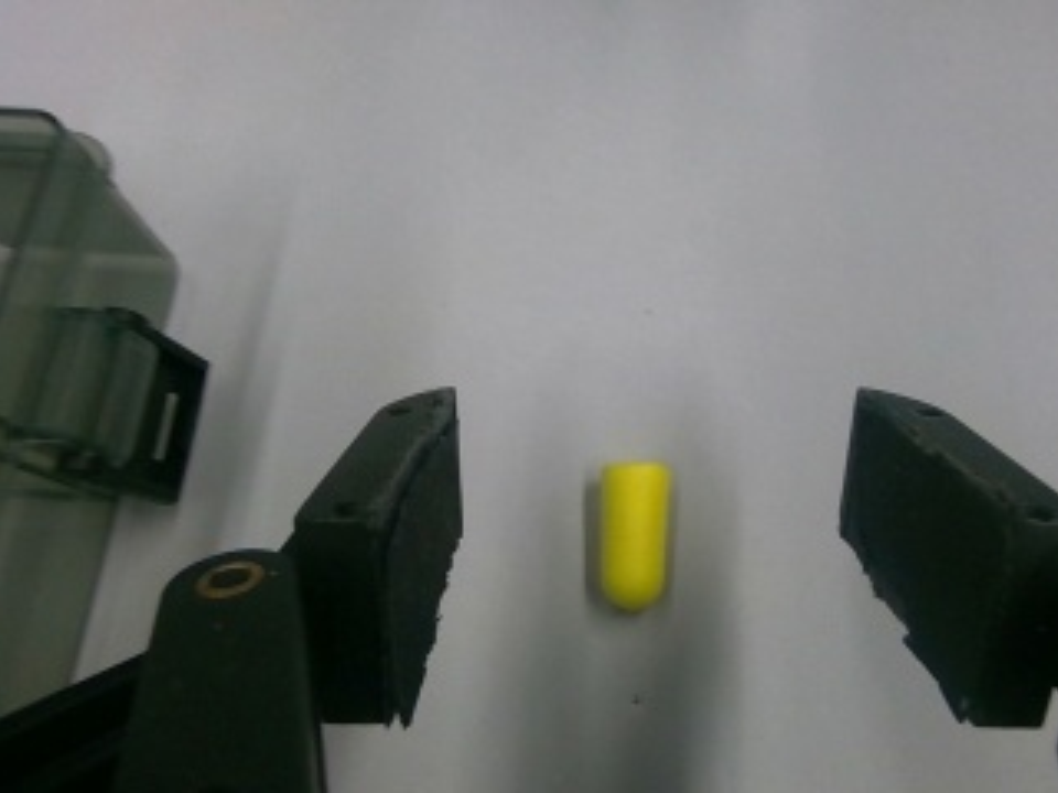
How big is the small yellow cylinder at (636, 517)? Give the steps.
Physical size ≈ 2.5 cm
Opposite edges: (636, 464), (636, 609)
Apparent size = 609 − 464 = 145 px
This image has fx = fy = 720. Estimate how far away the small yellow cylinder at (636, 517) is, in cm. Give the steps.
Distance = focal length × physical size / apparent size = 720 × 2.5 / 145 = 12.4 cm
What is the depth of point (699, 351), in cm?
15.1
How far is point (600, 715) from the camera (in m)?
0.126
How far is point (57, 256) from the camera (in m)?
0.107
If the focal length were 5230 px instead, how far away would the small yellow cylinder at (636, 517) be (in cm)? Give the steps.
Distance = focal length × physical size / apparent size = 5230 × 2.5 / 145 = 90.2 cm
